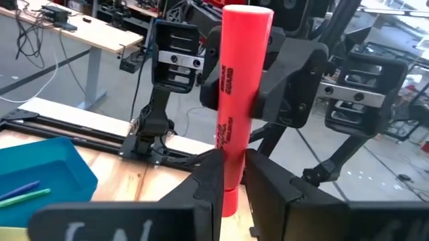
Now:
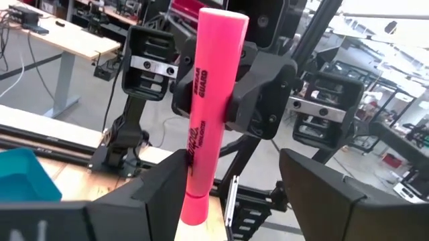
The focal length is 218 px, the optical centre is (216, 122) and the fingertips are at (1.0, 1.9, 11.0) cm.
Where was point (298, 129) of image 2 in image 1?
[331, 115]
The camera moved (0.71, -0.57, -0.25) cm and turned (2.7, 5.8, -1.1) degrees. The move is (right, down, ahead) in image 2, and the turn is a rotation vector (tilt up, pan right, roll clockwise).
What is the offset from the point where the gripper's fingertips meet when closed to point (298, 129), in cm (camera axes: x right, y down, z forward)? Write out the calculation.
Same point in image 1: (331, 115)
Lens distortion: small
Without the rotation = (331, 115) rotated by (-2.7, -5.8, 1.1) degrees = (304, 127)
Disparity in x = 304 - 298 = 6 px, too small to triangulate
Estimated depth ≈ 18.1 cm
Right of the camera = (x - centre x) * depth / focal length = (298 - 216) * 18.1 / 218 = 6.8 cm
Down from the camera = (y - centre y) * depth / focal length = (129 - 122) * 18.1 / 218 = 0.6 cm
Offset = (right, down, depth) - fingertips = (6.8, 0.6, 18.1) - (1.0, 1.9, 11.0) = (5.8, -1.3, 7.1) cm
Between the fingers? no
